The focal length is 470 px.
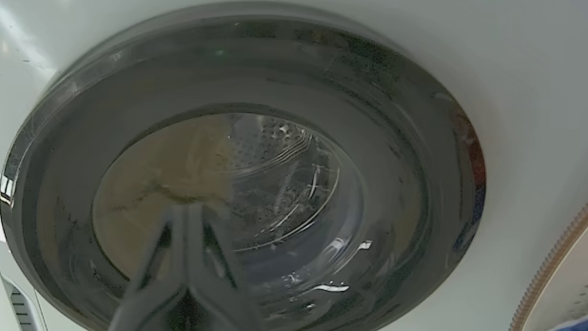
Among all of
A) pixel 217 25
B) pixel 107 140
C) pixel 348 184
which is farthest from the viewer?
pixel 348 184

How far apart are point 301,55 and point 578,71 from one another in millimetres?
270

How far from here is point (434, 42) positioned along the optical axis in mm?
440

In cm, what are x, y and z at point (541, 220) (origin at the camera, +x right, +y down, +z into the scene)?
(27.1, 6.3, 59.7)

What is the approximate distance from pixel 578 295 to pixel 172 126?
0.472 m

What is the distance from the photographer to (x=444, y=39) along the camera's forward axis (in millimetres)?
441

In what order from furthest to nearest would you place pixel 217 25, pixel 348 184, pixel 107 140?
pixel 348 184
pixel 107 140
pixel 217 25

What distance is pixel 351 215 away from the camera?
56.4 cm

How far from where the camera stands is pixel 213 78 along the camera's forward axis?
376 mm

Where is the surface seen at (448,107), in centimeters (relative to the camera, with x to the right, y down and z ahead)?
(12.1, -4.6, 42.4)

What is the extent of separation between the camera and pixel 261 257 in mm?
628

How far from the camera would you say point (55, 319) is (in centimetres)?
57.4

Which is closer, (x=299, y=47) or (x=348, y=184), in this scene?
(x=299, y=47)

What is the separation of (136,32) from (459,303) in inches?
21.34

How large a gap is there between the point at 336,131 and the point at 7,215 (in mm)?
322

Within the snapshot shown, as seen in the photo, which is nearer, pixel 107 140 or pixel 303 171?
pixel 107 140

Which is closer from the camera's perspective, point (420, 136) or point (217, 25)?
point (217, 25)

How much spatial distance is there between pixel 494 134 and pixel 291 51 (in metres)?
0.246

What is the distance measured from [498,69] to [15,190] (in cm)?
44.8

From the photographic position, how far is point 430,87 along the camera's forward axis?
0.409 m

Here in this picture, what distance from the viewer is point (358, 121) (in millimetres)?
433

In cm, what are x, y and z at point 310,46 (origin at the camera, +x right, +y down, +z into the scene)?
(1.0, -8.9, 36.8)

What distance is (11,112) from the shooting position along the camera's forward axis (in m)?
0.398
